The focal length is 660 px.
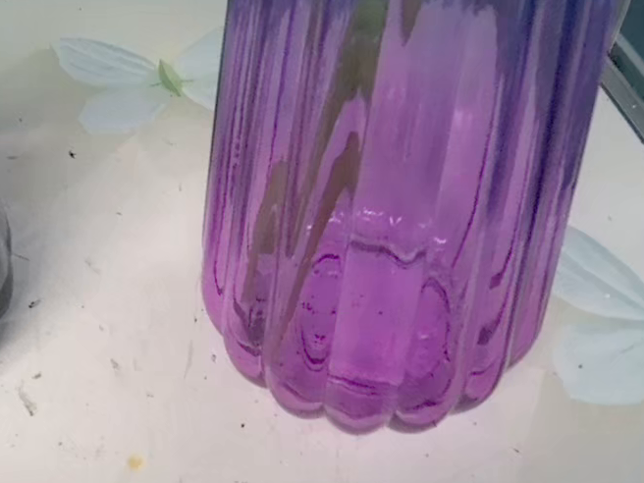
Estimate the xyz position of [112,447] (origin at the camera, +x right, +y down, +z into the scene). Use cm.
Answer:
(-6.3, 5.9, 19.0)

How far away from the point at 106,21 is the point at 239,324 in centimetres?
23.6

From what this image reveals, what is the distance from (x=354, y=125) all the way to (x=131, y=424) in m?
0.110

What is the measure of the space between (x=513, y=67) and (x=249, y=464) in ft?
0.399

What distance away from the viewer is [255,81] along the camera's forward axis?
15.9 cm

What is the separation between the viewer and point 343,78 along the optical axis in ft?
0.480

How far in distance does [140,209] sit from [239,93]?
4.41 inches

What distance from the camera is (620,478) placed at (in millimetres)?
199

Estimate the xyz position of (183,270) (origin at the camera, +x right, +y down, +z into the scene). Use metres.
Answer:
(-0.051, 0.011, 0.242)

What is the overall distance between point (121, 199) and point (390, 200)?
0.144 metres

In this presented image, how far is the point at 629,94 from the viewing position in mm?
379

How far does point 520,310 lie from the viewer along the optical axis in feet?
0.605

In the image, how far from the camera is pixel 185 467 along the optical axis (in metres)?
0.187

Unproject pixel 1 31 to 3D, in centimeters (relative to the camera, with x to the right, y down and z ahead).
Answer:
(-16.9, -10.1, 35.3)

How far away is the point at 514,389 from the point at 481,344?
0.041 meters

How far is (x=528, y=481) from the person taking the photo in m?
0.195

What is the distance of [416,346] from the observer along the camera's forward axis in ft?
0.604

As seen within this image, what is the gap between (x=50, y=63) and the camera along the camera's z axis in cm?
33.3
